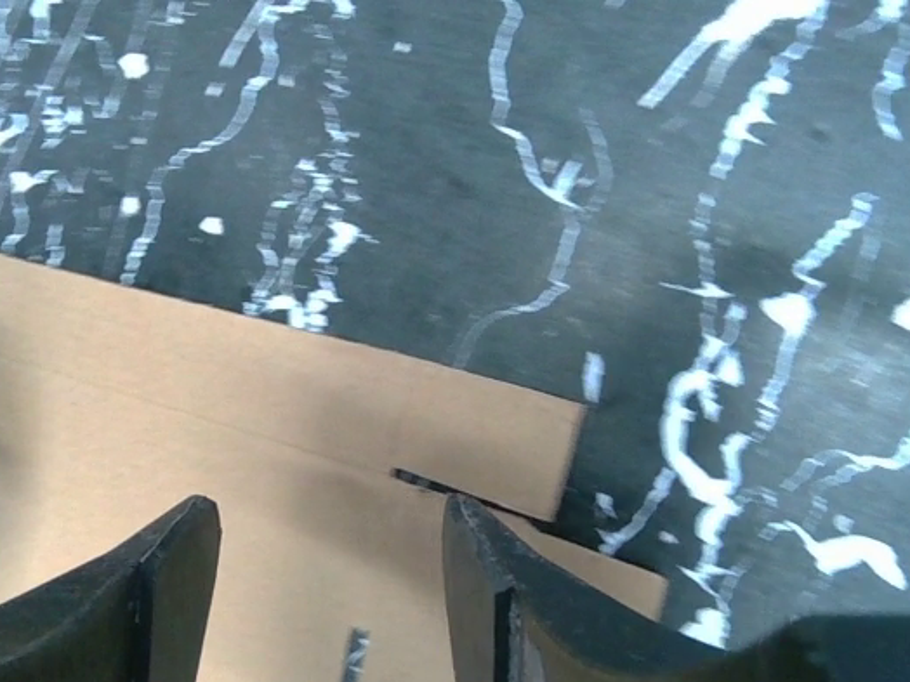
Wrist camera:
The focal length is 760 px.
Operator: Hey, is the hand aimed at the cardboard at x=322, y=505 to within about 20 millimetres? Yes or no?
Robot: no
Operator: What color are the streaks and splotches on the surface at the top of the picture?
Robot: They are white.
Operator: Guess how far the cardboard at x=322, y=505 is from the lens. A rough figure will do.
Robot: 191 millimetres
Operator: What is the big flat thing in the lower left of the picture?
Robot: It looks like a cardboard box with its flaps closed.
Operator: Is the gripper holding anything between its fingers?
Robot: Nothing that can be seen.
